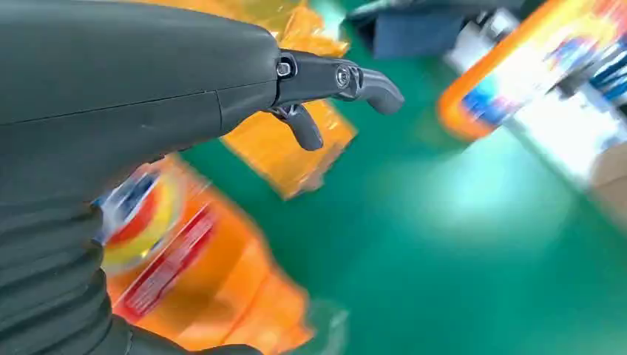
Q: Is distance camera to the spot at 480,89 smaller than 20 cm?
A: no
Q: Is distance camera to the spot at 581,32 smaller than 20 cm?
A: no
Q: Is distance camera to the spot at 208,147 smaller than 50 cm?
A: yes
